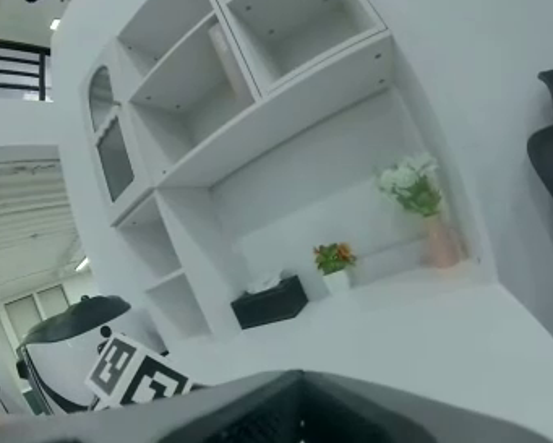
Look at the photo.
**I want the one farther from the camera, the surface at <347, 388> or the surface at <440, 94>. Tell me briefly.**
Looks like the surface at <440, 94>.

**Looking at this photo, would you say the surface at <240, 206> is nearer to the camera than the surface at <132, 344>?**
no

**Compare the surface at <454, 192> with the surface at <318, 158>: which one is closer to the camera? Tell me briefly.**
The surface at <454, 192>, by the look of it.

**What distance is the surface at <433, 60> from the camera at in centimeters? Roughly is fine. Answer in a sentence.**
That's 53 cm.

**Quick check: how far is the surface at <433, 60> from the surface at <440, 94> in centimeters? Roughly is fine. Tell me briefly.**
approx 10 cm

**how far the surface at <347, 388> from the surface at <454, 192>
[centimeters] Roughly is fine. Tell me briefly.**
~49 cm

